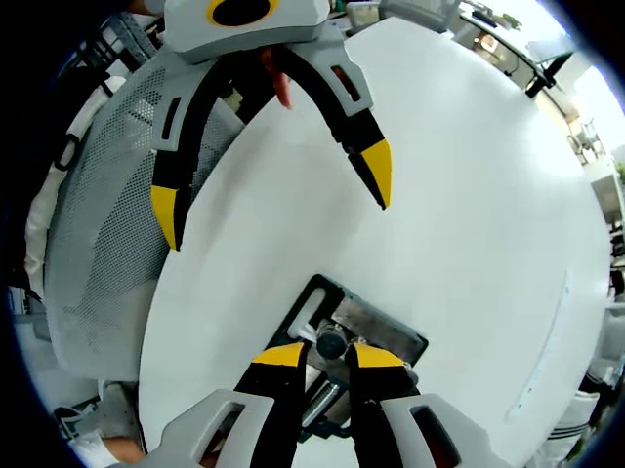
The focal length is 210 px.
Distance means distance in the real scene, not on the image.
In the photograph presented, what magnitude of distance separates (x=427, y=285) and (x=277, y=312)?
15.1 centimetres

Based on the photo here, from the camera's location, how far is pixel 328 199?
0.201 m

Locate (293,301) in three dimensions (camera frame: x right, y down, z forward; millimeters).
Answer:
(-28, 52, 191)

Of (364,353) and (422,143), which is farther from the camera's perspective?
(422,143)

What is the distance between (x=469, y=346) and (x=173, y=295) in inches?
14.00

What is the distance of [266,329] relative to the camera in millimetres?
189

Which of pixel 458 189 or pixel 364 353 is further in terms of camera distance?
pixel 458 189

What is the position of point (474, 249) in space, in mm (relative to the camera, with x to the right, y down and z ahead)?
(173, 2, 191)

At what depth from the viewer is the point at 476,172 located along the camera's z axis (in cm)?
20.1

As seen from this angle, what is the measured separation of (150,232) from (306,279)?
22.1 centimetres

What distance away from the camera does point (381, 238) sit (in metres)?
0.196

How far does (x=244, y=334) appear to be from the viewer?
0.189m

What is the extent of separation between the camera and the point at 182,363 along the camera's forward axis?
185 mm

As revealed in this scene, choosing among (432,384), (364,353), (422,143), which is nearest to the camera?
(364,353)

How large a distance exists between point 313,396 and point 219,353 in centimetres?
11.3

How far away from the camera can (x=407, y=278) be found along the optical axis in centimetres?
19.1

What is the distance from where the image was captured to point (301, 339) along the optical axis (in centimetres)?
18.2

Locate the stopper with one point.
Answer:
(331,343)
